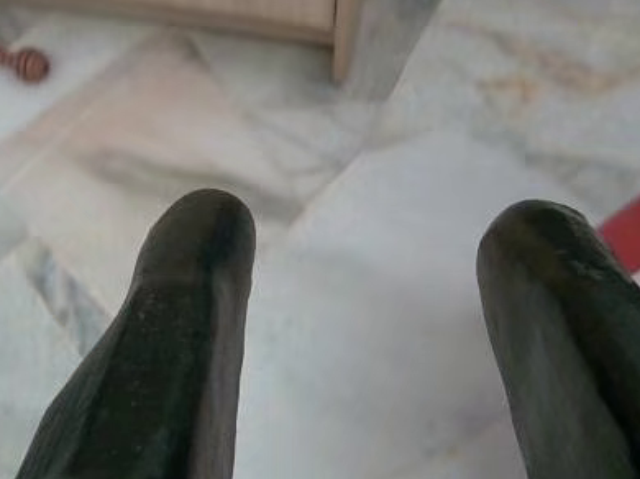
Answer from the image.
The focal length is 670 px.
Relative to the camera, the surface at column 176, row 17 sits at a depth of 77.2cm.
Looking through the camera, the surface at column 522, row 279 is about 8.6cm away.
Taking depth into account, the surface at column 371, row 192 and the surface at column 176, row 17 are 30.9cm apart.
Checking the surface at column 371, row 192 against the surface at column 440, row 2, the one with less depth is the surface at column 371, row 192.
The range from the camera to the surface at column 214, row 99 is 79.8cm.
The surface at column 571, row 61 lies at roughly 83.6cm from the camera.
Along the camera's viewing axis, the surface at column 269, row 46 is 83.5cm out.
